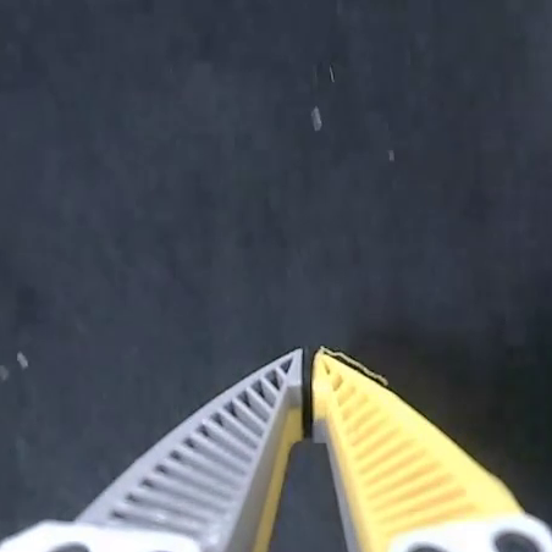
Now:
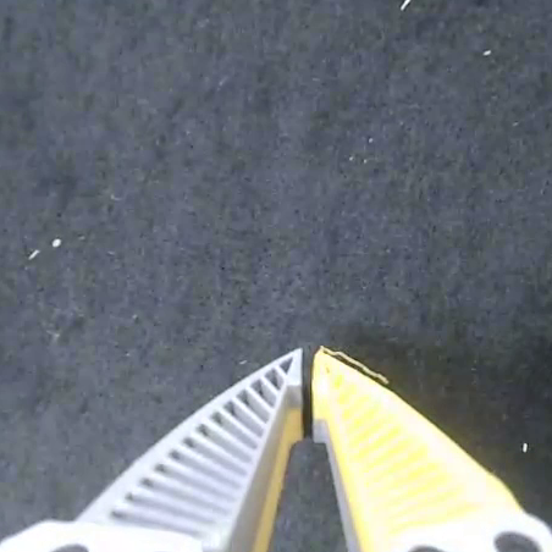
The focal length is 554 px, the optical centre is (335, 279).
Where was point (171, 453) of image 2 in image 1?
on the gripper
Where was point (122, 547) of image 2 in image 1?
on the gripper
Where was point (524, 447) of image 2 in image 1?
hidden
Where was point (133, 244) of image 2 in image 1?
[88, 350]
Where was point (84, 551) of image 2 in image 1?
on the gripper
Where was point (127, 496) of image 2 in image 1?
on the gripper
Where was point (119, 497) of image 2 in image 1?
on the gripper
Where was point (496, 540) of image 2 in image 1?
on the gripper
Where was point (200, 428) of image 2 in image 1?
on the gripper
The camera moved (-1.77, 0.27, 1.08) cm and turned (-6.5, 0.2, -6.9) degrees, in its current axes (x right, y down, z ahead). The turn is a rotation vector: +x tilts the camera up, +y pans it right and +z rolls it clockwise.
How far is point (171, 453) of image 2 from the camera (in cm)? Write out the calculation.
Match in image 1: it moves with the camera, so can't triangulate
Estimated depth: about 9.1 cm
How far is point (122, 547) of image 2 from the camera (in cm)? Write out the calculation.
Match in image 1: it moves with the camera, so can't triangulate
Estimated depth: about 6.8 cm
